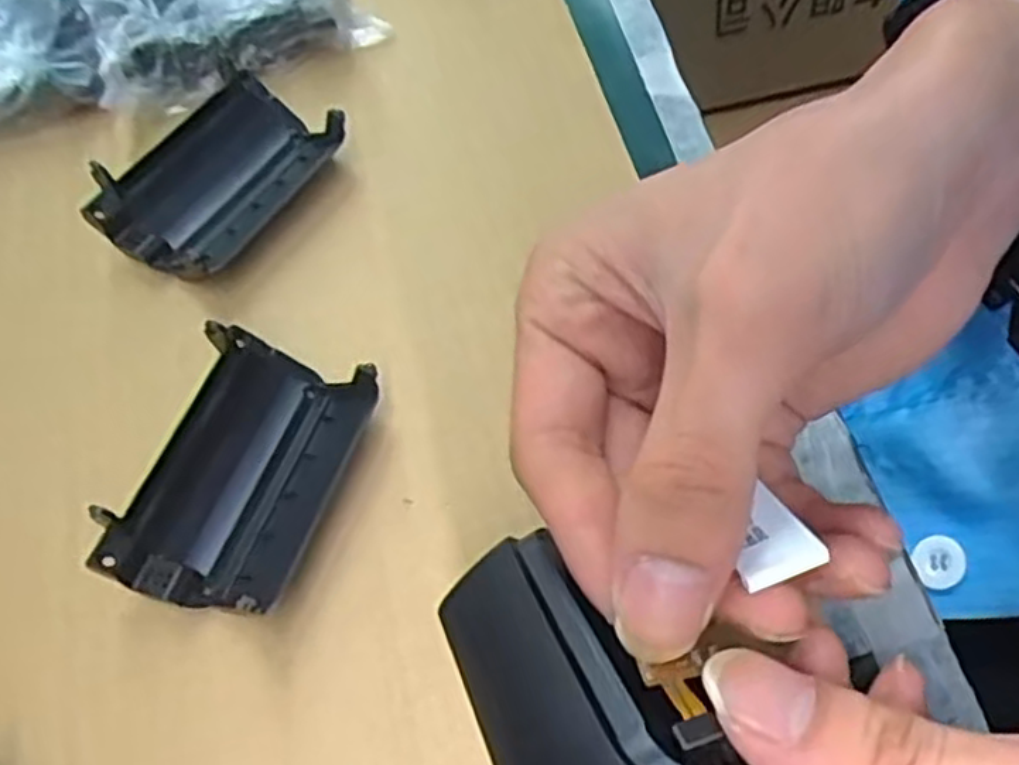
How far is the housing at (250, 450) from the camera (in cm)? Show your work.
Opposite edges: (286, 354), (162, 602)
Actual span ≈ 7.3 cm
Apparent span = √((286 − 162)² + (602 − 354)²) = 277 px
Focal length ≈ 920 px
Depth = focal length × actual span / apparent span = 920 × 7.3 / 277 = 24.2 cm
